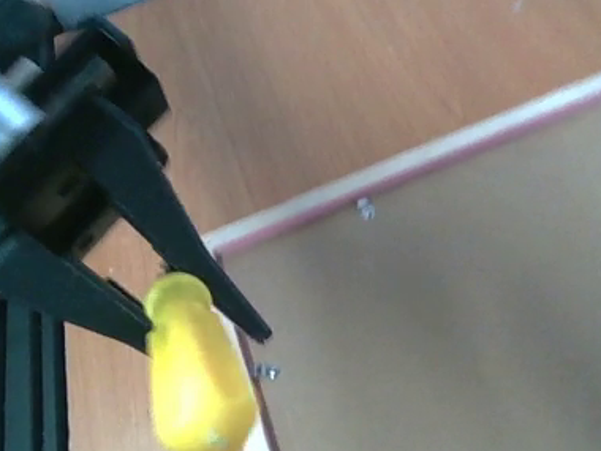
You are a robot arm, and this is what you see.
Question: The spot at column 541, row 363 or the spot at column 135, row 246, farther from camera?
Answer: The more distant is the spot at column 135, row 246.

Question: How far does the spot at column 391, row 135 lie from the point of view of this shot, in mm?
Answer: The camera is 476 millimeters from the spot at column 391, row 135.

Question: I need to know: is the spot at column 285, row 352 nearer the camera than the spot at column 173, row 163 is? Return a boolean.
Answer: true

